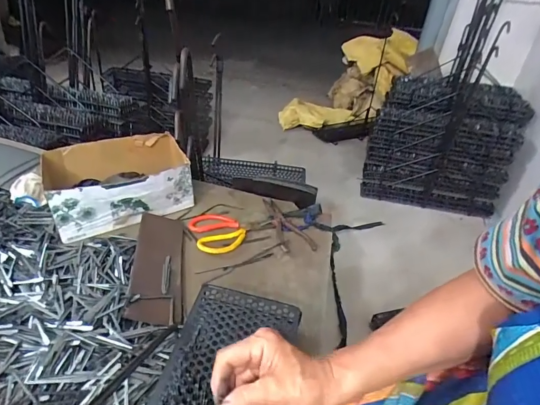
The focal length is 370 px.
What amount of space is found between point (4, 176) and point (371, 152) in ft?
4.634

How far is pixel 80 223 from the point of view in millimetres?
688

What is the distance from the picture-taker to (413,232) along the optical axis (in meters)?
1.651

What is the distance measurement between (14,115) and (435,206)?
175.2 cm

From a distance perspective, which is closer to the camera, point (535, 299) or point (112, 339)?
point (535, 299)

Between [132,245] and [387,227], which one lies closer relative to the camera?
[132,245]

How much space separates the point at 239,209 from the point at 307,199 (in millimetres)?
157

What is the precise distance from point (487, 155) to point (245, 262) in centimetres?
140.0

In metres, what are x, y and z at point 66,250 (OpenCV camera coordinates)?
(-0.383, 0.090, 0.663)

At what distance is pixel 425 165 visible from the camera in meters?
1.691

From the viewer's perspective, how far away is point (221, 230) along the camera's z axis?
74.0 centimetres

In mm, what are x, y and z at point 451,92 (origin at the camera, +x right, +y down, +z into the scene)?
(713, -432, 1502)

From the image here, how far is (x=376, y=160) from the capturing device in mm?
1738

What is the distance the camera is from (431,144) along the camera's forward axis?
164.7 centimetres

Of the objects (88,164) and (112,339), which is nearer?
(112,339)

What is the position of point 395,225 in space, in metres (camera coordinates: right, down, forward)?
(0.558, 0.101, 1.683)

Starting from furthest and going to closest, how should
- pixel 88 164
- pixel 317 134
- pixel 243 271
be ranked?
pixel 317 134
pixel 88 164
pixel 243 271

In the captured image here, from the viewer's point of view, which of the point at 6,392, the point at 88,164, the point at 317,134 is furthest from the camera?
the point at 317,134

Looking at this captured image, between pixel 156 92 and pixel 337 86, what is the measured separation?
1218 mm

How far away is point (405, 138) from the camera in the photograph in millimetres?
1654

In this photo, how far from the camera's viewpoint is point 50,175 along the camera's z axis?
79.9 cm

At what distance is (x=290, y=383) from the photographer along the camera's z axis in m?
0.326

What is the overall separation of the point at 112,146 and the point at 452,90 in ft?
4.300
